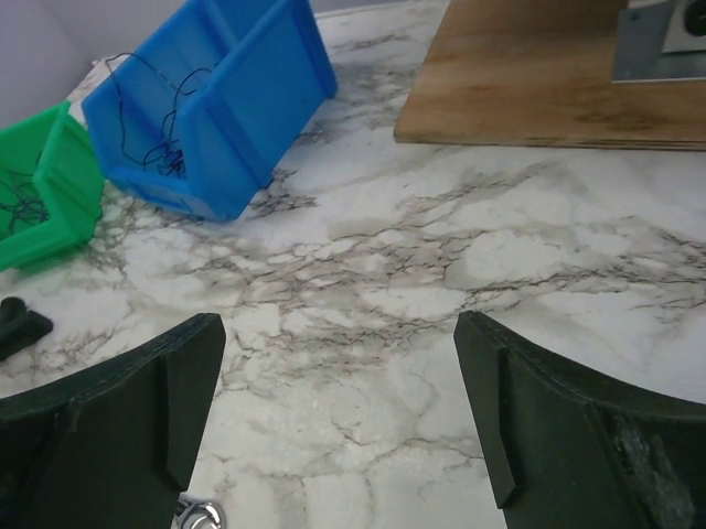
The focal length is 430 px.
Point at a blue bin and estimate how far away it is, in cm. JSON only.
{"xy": [241, 66], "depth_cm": 36.2}
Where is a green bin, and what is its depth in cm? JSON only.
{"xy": [52, 181], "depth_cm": 42.7}
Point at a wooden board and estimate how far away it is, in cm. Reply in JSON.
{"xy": [515, 71], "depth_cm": 38.9}
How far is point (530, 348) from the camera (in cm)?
10.4
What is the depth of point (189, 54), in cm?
46.7
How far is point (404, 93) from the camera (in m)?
0.442
